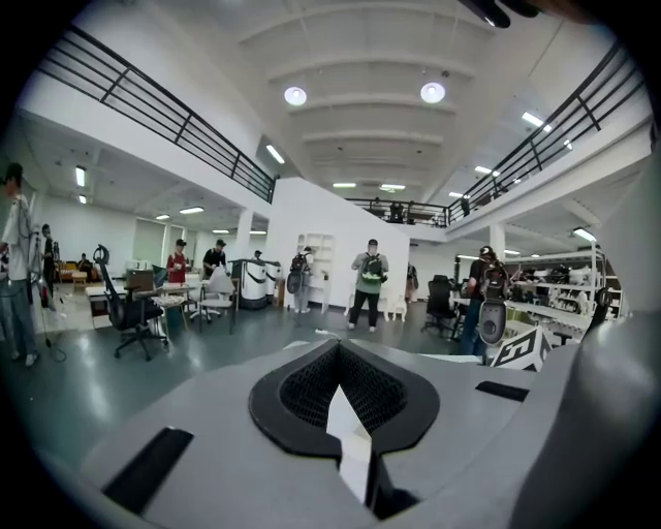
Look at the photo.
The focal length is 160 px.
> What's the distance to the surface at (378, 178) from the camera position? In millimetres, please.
about 6882 mm
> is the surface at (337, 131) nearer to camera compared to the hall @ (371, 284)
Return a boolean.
false
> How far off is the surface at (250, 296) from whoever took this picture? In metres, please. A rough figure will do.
about 2.88 m
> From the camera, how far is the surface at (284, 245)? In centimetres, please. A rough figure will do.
about 393 cm
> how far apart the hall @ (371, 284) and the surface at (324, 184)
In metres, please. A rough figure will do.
about 6.95 m
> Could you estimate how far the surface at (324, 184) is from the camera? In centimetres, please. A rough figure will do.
about 770 cm
